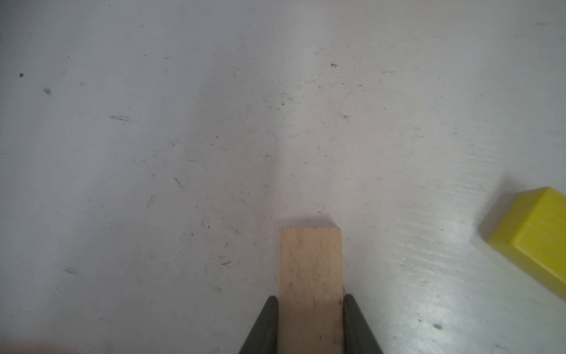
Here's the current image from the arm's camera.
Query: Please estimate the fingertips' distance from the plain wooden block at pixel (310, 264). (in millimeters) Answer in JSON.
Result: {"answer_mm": 22}
